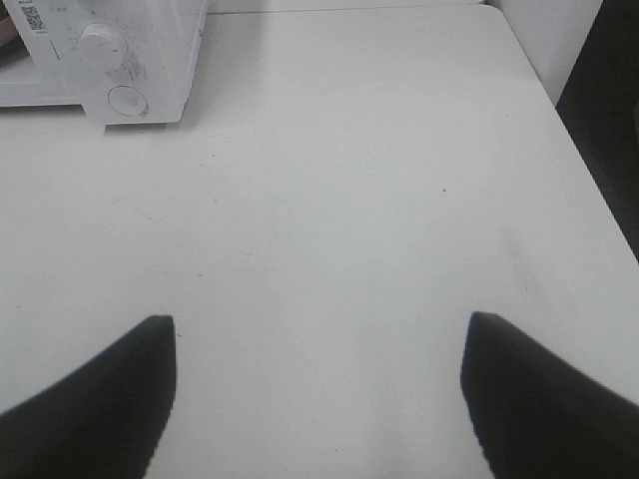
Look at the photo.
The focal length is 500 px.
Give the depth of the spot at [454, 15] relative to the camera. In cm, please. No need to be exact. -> ~68 centimetres
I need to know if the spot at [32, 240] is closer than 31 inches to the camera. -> yep
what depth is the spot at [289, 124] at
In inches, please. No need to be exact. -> ~21 inches
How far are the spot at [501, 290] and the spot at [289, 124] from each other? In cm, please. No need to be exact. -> ~28 centimetres
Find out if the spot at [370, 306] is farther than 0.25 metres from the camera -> yep
